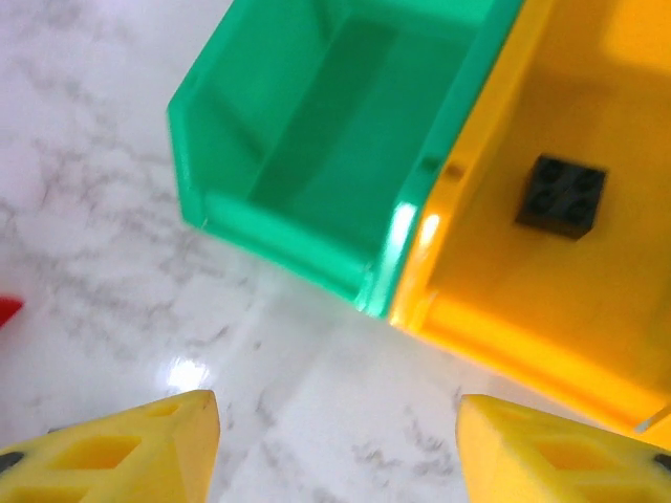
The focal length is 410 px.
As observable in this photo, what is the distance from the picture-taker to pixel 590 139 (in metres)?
0.216

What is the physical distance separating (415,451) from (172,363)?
0.463 feet

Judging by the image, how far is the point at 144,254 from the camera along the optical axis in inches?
10.06

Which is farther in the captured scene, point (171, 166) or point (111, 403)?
point (171, 166)

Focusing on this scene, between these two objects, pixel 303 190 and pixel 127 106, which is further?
pixel 127 106

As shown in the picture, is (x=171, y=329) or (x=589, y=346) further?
(x=171, y=329)

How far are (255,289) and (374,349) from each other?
0.076 m

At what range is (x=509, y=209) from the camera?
0.705ft

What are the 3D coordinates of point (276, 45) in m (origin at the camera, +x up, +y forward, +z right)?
(0.108, 0.211, -0.030)

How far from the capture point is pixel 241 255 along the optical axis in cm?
24.3

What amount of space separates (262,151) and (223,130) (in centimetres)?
3.9

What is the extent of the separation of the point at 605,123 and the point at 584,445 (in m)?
0.206

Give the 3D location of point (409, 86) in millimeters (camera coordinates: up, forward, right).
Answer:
(100, 244, 44)

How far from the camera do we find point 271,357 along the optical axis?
0.225m

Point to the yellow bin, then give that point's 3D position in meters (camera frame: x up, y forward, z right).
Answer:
(546, 292), at (-0.019, 0.202, 0.104)

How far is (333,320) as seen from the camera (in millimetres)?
224

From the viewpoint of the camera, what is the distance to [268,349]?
0.743 feet

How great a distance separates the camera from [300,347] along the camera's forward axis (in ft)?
0.733
